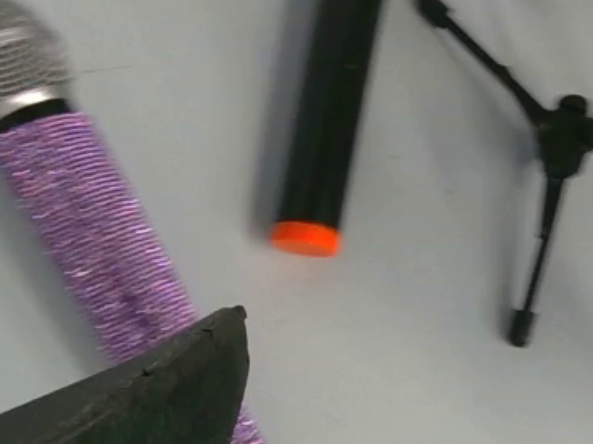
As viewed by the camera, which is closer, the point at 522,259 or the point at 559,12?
the point at 522,259

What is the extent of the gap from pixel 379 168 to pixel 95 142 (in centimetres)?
14.8

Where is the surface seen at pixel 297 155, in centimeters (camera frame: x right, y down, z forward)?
(0.2, -3.2, 34.6)

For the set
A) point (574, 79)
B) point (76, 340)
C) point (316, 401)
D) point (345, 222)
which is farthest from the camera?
point (574, 79)

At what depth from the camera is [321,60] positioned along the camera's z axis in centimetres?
35.6

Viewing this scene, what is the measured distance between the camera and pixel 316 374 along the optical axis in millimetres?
348

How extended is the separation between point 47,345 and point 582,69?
14.18 inches

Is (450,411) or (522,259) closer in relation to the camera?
(450,411)

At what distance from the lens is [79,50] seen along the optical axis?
1.152ft

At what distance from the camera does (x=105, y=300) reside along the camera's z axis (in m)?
0.295

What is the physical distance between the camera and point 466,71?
418 millimetres

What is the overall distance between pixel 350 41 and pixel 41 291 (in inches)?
7.24

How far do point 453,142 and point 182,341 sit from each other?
308 mm

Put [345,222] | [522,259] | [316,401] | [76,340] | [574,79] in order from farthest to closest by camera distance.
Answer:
1. [574,79]
2. [522,259]
3. [345,222]
4. [316,401]
5. [76,340]

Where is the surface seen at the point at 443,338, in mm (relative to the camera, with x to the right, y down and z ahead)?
(81, 64, 373)

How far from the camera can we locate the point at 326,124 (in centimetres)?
34.7

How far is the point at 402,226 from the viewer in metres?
0.381

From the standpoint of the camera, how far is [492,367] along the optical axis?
37.8 cm

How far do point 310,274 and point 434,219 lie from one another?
0.081 metres

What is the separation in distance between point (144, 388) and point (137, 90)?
0.879ft

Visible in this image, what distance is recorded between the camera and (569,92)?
0.441m

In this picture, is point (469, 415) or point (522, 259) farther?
point (522, 259)

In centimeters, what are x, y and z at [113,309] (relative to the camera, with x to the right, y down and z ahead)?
(-6.9, 3.5, 29.5)
